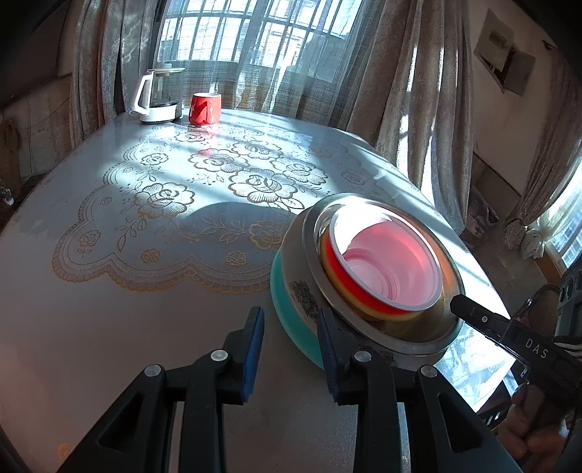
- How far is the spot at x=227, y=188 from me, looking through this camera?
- 12.4 inches
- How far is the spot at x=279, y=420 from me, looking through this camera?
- 5.3 inches
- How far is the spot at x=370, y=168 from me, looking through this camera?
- 21.9 inches
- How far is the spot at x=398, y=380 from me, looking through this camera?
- 2.6 inches
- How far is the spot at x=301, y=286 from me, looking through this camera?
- 6.0 inches
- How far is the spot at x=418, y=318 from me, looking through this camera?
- 6.4 inches
